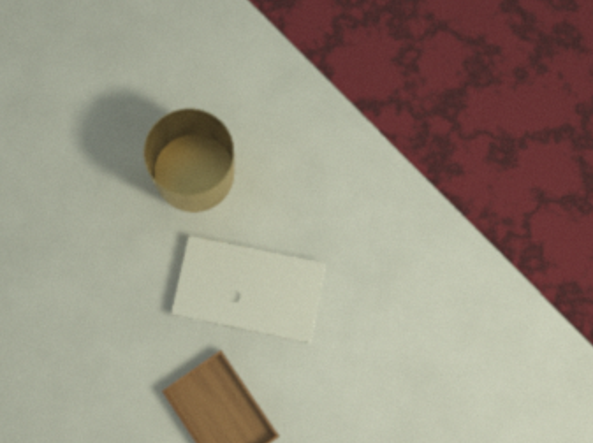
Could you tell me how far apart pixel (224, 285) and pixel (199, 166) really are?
0.12 m.
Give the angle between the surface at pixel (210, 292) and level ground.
0 degrees.
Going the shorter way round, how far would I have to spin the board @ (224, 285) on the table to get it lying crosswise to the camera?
11 degrees.
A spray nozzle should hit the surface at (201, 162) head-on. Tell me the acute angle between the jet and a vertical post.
0 degrees.
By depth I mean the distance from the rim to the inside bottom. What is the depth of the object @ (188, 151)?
0.07 m.
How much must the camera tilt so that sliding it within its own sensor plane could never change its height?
13 degrees.
